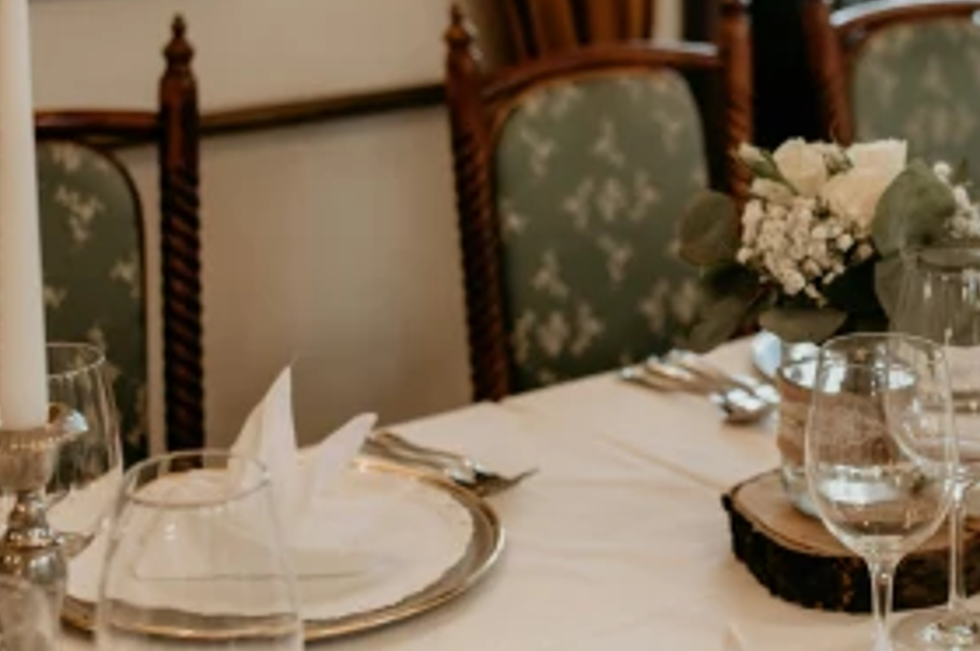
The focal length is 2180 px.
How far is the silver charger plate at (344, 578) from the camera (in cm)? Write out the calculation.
Edges: (70, 629), (493, 503)
Real span: about 29.5 cm
Apparent span = sqrt((493 - 70)^2 + (629 - 503)^2) = 441 px
Depth = focal length * real span / apparent span = 2180 * 29.5 / 441 = 145.8 cm
